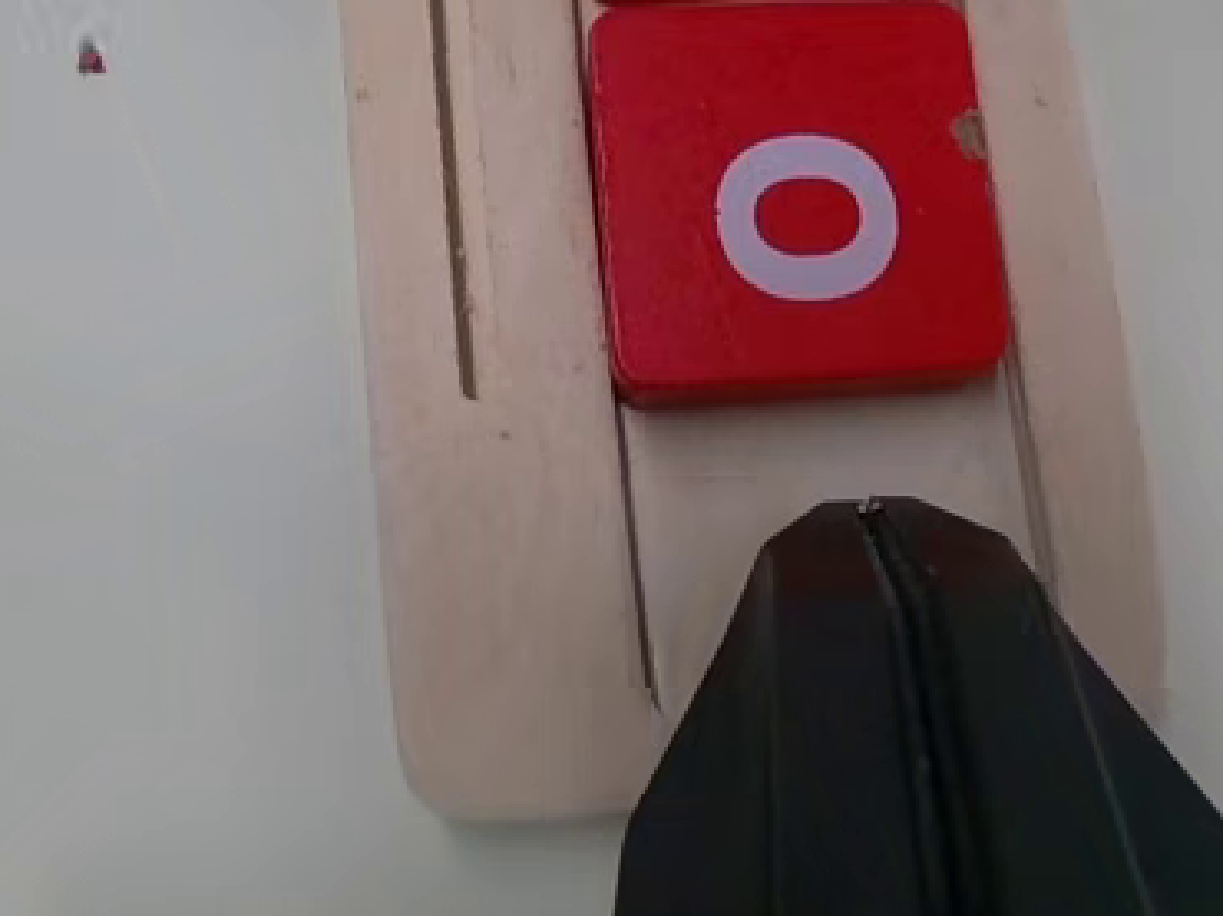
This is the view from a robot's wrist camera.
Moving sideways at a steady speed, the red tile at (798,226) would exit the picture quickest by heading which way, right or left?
right
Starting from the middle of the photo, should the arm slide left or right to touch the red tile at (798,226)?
right
